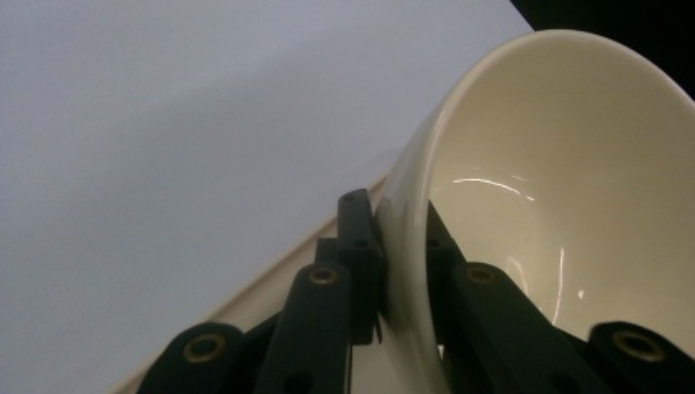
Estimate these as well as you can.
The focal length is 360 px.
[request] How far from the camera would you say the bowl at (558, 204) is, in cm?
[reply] Estimated at 13.9cm.
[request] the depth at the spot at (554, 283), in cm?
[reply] The depth is 14.4cm.
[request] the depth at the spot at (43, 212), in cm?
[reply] Its depth is about 12.6cm.
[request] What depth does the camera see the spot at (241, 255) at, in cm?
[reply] That's 14.9cm.
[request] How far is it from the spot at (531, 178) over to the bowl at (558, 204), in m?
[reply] About 0.014m.
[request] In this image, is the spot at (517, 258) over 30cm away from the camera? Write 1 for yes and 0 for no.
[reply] 0
